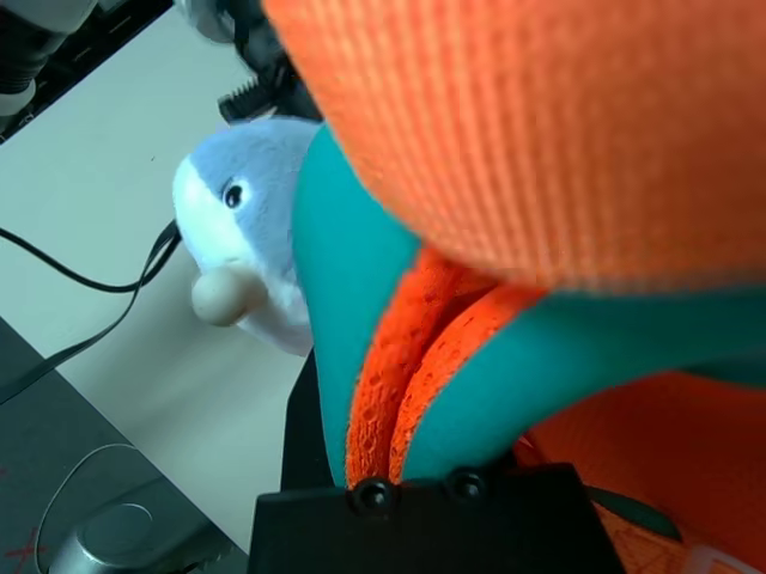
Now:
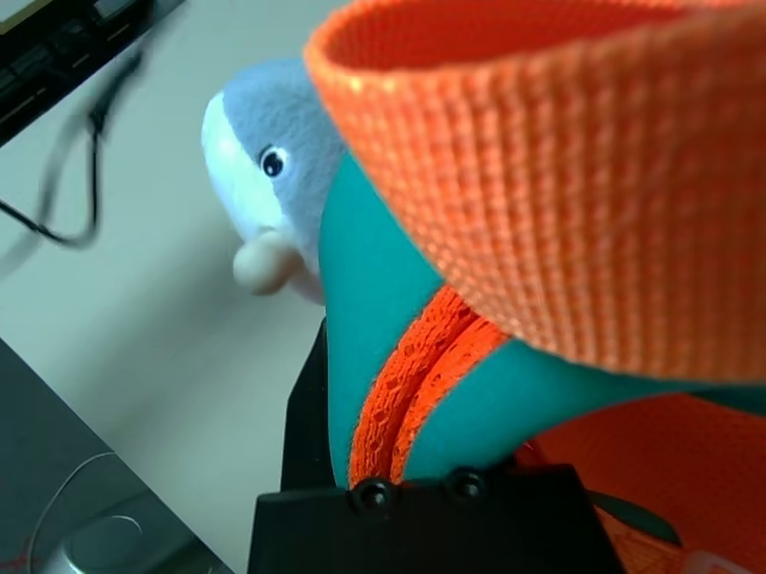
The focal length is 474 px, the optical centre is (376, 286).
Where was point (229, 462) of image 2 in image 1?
[238, 450]
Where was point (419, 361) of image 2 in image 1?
moved
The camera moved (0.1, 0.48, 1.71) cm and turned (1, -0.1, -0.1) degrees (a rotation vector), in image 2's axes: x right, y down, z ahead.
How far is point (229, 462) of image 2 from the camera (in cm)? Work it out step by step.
In image 1: (238, 450)
Lens distortion: small
With the camera's turn undone = (238, 450) rotated by (-1, 0.1, 0.1) degrees = (238, 459)
Parallax in x = 238 - 229 = 9 px, too small to triangulate
Depth by eye ~ 30.8 cm
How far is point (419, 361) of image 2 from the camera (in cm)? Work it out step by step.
In image 1: it moved, so can't triangulate
Depth by eye ~ 6.7 cm
